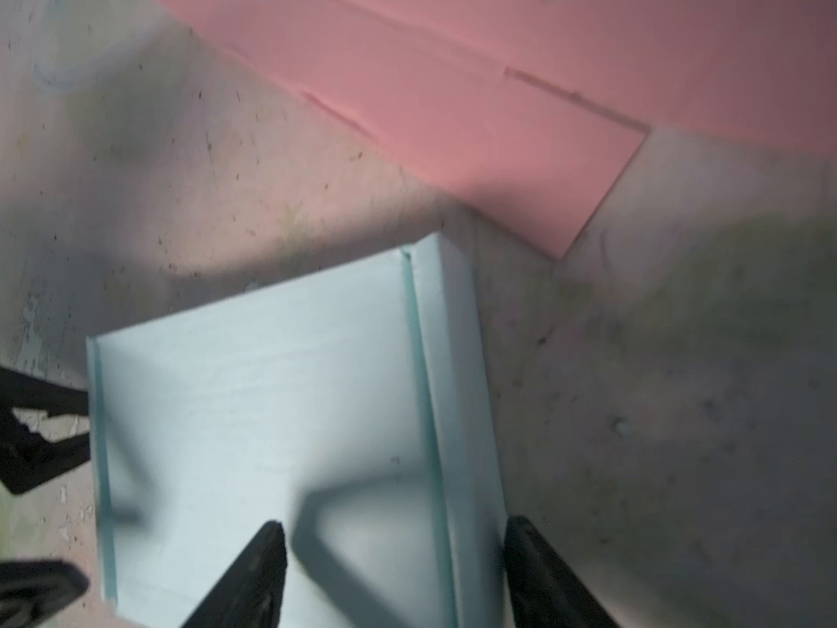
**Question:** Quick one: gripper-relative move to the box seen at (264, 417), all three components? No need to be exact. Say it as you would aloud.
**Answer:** Thirty-five millimetres to the left, eighteen millimetres up, twenty-three millimetres forward.

